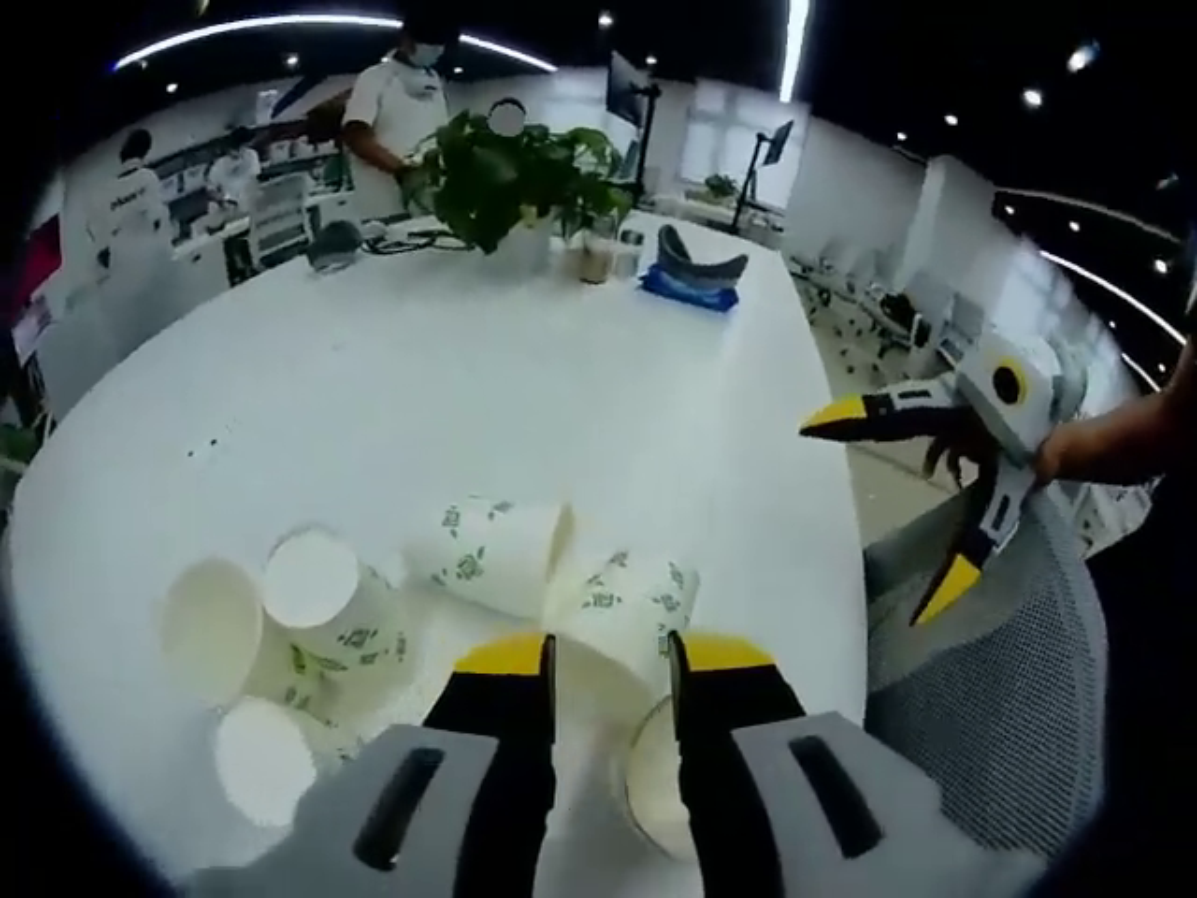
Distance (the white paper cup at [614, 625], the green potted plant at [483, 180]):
0.585 metres.
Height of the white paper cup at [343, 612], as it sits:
0.087 metres.
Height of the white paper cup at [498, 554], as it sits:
0.074 metres.
